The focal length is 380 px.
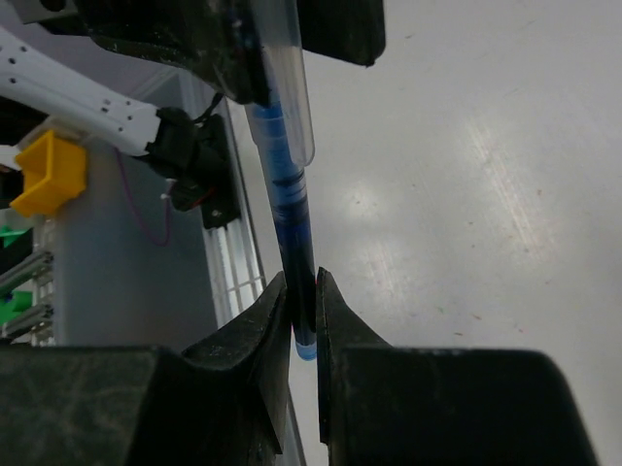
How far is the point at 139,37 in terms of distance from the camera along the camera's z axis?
0.087m

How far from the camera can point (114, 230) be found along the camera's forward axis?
0.736 metres

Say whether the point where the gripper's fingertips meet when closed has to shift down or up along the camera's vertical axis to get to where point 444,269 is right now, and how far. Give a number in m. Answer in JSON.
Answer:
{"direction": "down", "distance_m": 0.025}

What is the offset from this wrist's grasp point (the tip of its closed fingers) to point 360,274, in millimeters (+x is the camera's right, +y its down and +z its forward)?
(57, 35, 329)

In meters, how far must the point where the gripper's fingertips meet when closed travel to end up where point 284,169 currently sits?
0.071

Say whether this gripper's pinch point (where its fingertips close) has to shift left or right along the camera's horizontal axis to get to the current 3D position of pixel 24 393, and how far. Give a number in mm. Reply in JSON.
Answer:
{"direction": "left", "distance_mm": 20}

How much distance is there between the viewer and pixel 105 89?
1.427ft

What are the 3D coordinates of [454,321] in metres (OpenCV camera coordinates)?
(0.148, 0.099, 0.414)

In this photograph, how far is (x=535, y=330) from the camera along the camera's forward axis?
37.7 cm

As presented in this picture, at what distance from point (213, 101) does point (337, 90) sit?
9.38 inches

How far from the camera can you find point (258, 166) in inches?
23.69

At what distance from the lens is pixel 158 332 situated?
2.029ft

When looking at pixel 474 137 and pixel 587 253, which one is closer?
pixel 587 253

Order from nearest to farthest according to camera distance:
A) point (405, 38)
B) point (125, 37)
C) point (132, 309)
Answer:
point (125, 37) → point (405, 38) → point (132, 309)

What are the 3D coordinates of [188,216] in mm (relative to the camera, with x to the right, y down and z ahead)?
(-221, -26, 646)

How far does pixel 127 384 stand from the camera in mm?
33

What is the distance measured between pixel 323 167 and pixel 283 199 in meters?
0.454

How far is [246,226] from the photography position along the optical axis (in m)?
0.579

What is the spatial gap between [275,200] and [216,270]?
0.516m

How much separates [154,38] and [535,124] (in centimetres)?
44.2

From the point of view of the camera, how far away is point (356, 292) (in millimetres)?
476

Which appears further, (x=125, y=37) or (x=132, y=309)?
(x=132, y=309)

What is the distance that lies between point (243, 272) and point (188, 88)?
39.2 centimetres

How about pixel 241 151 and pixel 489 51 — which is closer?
pixel 489 51

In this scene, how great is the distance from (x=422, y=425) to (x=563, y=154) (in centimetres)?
45.6

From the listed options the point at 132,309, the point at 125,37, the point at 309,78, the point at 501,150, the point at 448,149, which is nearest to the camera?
the point at 125,37

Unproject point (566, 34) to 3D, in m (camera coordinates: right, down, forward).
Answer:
(0.279, -0.222, 0.426)
